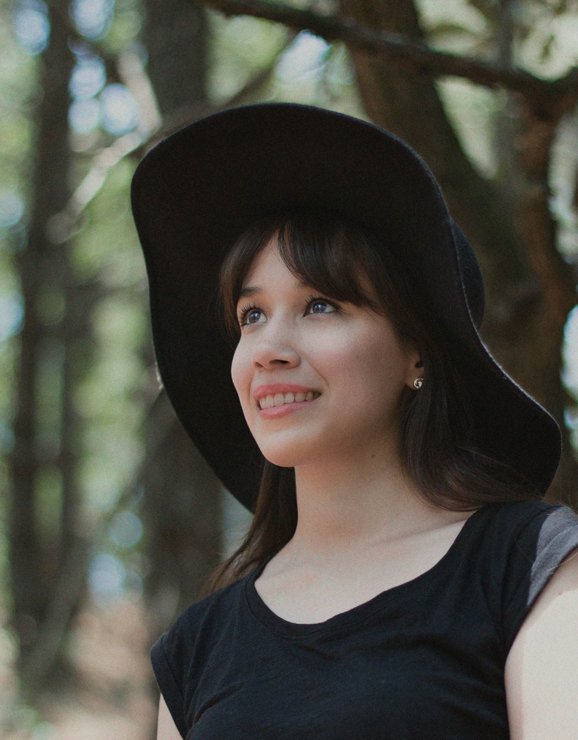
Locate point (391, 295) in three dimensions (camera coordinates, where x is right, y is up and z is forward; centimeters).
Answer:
(22, 16, 212)

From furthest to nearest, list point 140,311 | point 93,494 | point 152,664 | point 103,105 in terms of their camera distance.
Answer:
point 93,494, point 140,311, point 103,105, point 152,664

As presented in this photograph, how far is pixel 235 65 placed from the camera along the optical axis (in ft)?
28.0

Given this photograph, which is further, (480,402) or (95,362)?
(95,362)

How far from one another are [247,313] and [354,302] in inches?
11.9

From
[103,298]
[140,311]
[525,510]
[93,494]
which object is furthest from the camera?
[93,494]

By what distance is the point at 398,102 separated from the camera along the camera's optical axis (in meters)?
3.26

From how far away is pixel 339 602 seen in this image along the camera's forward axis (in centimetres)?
205

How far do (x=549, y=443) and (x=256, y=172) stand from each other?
921mm

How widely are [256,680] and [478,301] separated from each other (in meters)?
0.94

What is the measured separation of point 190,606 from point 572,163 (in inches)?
118

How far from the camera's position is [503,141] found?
466cm

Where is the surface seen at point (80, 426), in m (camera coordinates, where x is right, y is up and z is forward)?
(-2.93, -0.79, 13.73)

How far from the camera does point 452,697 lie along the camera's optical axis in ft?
5.73

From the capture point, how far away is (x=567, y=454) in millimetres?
3219

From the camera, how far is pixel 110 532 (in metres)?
4.65

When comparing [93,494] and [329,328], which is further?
[93,494]

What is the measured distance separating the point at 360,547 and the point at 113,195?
4403 mm

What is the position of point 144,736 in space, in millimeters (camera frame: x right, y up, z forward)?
(-799, -2033, 5430)

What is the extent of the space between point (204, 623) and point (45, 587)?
8.01 m

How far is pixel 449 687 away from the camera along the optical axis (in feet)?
5.78

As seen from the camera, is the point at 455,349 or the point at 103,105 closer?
the point at 455,349

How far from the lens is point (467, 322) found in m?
2.00
